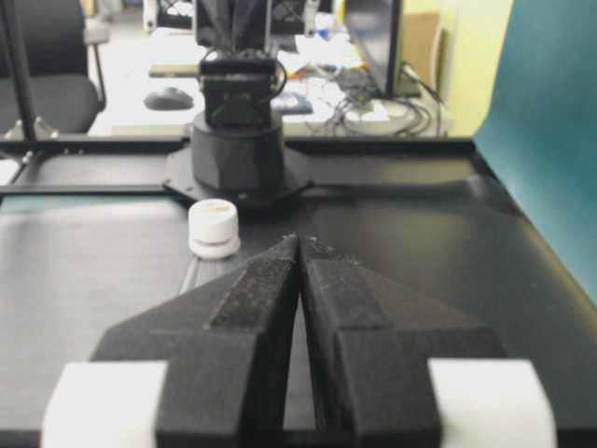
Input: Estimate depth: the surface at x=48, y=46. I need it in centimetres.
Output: 159.5 centimetres from the camera.
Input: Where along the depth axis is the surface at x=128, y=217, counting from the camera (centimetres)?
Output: Roughly 67.5 centimetres from the viewpoint.
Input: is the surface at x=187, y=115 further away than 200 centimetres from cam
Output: No
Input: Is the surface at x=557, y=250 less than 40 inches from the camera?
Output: Yes
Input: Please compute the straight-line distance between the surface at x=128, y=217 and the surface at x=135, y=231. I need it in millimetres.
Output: ~33 millimetres
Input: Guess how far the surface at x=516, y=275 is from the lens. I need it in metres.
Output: 0.584 metres or so.
